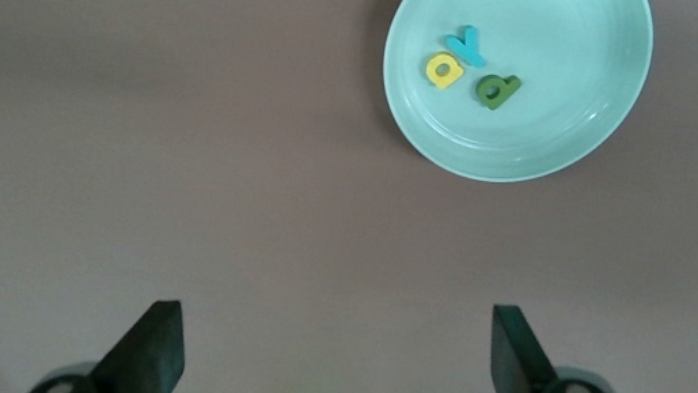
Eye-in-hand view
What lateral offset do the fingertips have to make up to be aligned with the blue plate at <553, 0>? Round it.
14 cm right
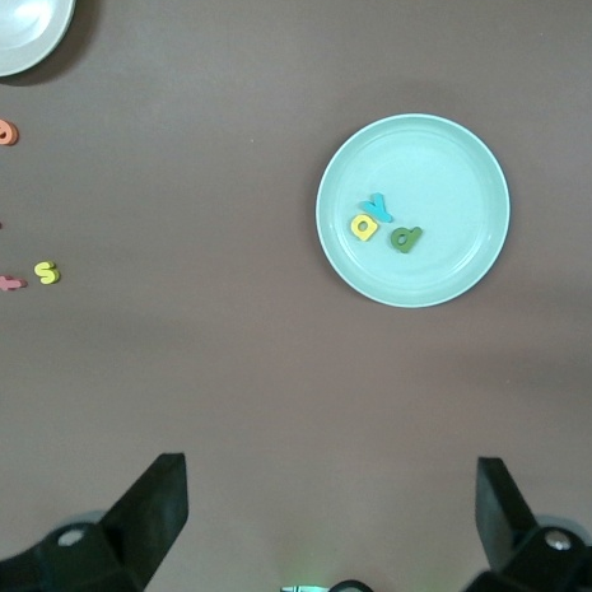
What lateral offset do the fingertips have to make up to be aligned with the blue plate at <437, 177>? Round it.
9 cm right
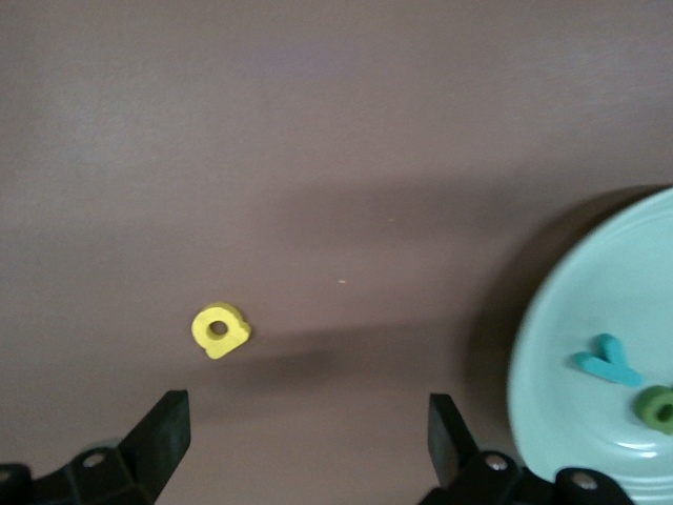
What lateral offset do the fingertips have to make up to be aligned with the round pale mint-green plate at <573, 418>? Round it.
14 cm right
